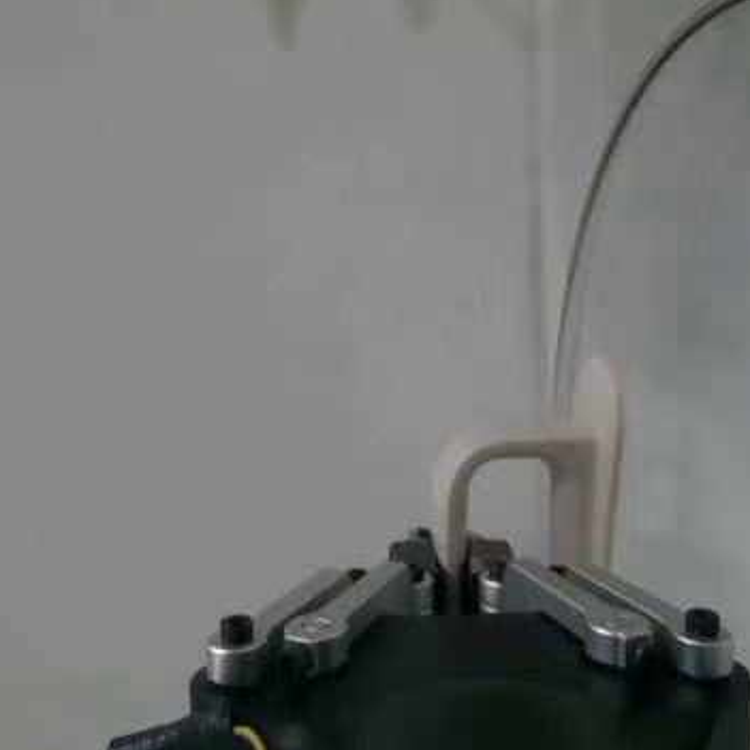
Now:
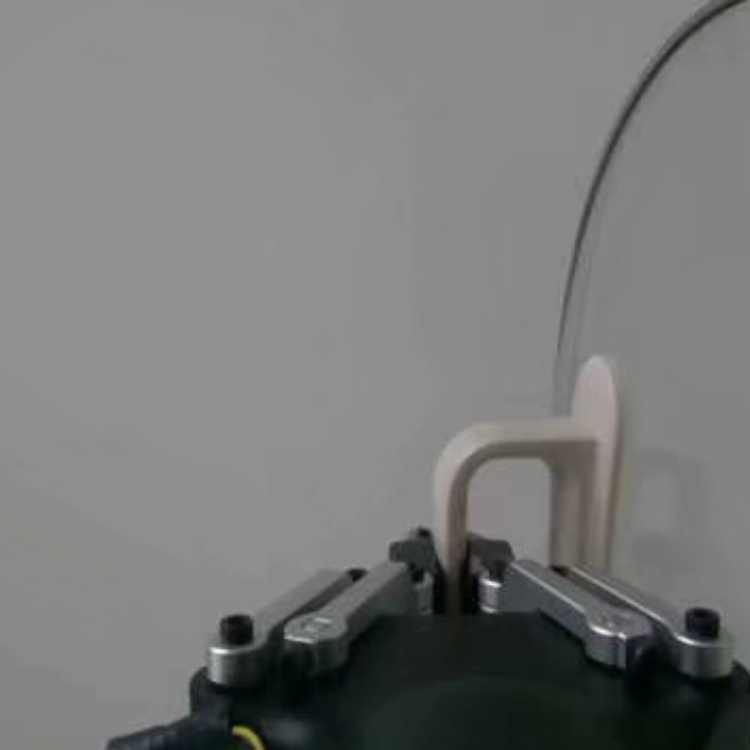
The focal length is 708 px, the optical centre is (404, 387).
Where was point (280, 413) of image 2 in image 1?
out of view
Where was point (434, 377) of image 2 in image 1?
out of view
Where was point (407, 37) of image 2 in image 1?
out of view
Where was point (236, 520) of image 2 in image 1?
out of view
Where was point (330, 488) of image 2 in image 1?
out of view
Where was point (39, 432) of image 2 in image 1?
out of view
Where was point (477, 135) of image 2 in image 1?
out of view
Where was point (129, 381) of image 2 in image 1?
out of view
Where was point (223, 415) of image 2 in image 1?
out of view
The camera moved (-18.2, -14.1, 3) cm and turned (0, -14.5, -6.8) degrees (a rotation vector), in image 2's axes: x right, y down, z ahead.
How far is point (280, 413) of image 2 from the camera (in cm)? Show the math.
Match in image 1: out of view, so can't triangulate
Depth ~ 60.6 cm
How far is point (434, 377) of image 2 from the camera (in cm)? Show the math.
Match in image 1: out of view, so can't triangulate
Depth ~ 58.1 cm
